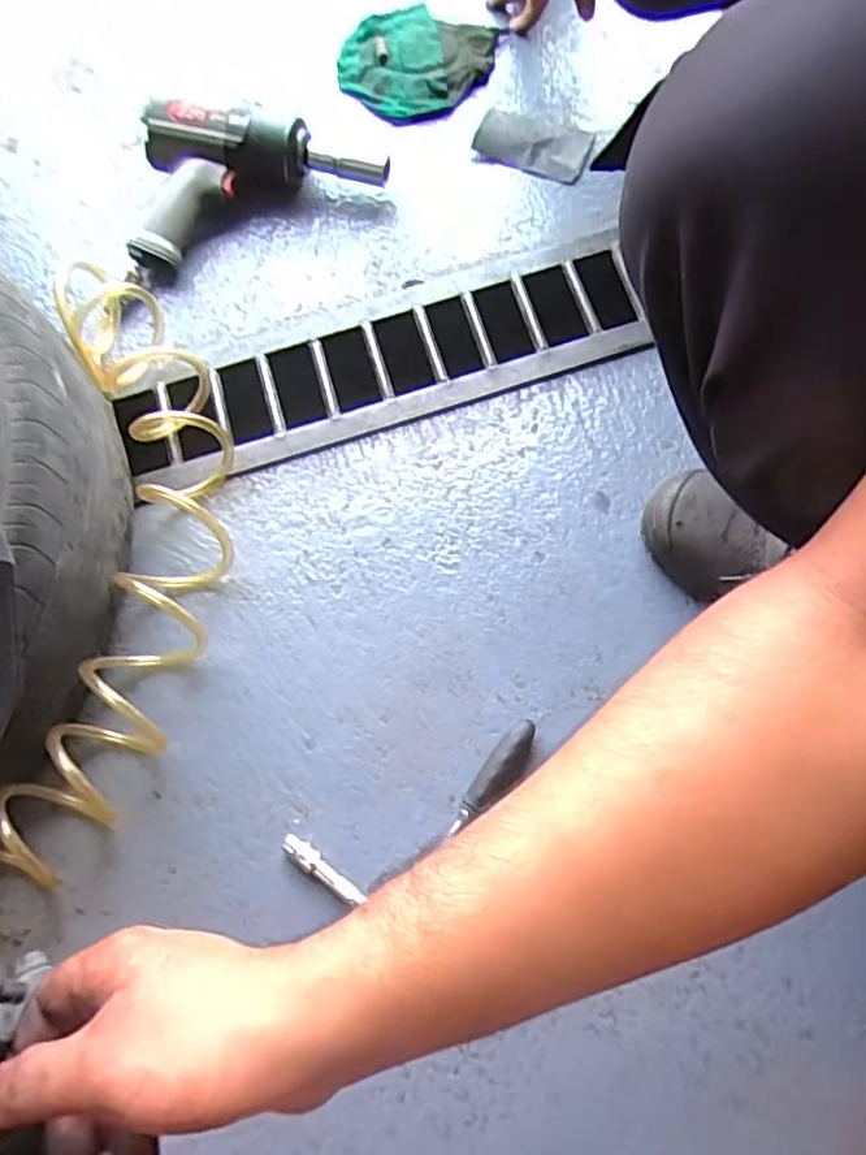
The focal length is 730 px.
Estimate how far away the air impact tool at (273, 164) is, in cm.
71.6
